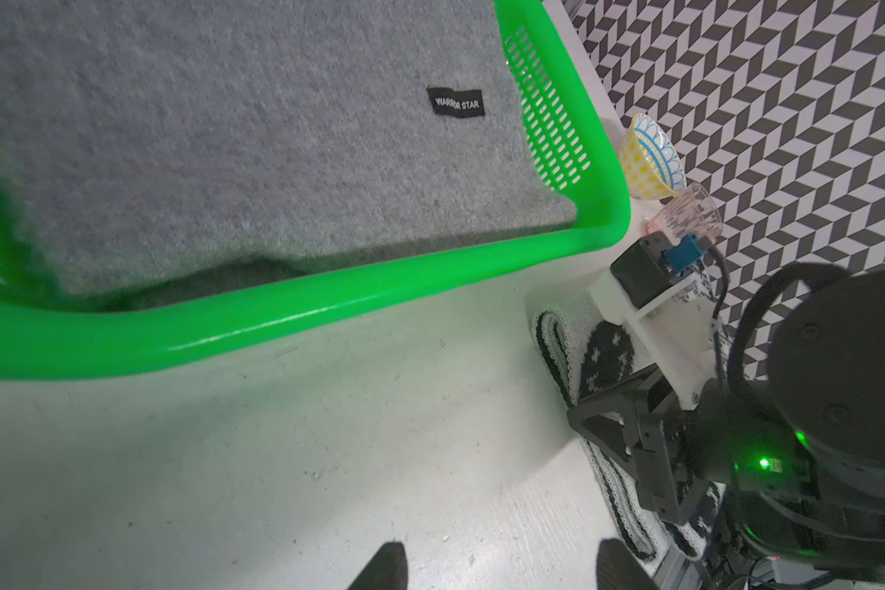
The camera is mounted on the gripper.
Sideways adjustment for the green basket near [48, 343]?
0.100 m left

In gripper-forward terms, how far away is the green basket from the tips?
approximately 0.013 m

Which way, up or down in its own camera frame, should the end effector shift to point directly at the green basket?
up

